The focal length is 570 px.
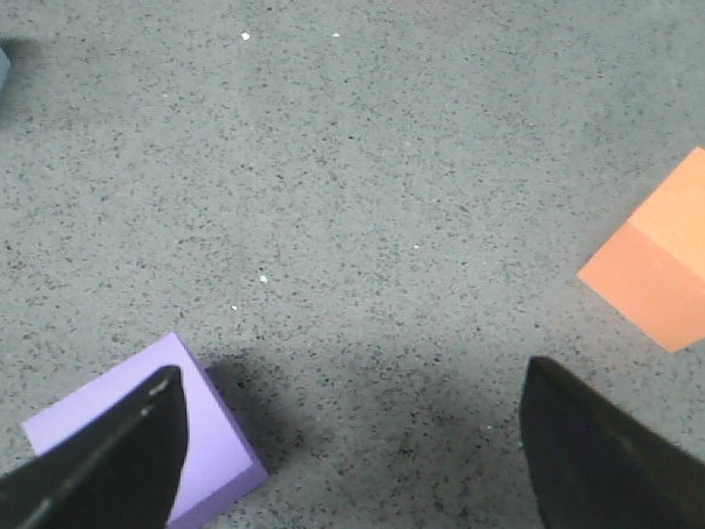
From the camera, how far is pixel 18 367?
27.6cm

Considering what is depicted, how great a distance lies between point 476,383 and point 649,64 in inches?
9.75

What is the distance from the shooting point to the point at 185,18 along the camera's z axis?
1.213 ft

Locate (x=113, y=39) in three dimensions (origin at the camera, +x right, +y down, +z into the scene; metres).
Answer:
(-0.150, -0.142, 0.360)

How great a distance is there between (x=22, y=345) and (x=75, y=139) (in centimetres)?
12.1

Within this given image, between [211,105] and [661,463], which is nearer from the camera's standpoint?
[661,463]

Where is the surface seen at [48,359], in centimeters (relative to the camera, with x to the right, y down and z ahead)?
(-14.5, 4.5, 27.8)

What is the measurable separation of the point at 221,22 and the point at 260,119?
0.082 meters

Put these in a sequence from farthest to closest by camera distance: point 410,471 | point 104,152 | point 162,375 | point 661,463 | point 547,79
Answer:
1. point 547,79
2. point 104,152
3. point 410,471
4. point 162,375
5. point 661,463

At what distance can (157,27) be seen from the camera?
0.365 meters

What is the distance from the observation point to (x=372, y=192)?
32.5 centimetres

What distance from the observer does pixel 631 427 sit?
0.083 m

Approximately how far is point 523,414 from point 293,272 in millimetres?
204

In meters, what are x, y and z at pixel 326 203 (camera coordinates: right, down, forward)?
(-0.014, -0.034, 0.320)

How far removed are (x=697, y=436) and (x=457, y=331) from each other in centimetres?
12.2

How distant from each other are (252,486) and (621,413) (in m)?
0.197

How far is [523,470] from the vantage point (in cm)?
26.9

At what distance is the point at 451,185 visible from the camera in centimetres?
32.9

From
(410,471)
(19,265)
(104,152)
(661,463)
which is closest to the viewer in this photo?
(661,463)

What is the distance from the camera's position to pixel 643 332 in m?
0.298

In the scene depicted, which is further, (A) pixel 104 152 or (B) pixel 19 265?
(A) pixel 104 152

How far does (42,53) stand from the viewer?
0.353m

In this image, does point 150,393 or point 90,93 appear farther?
point 90,93
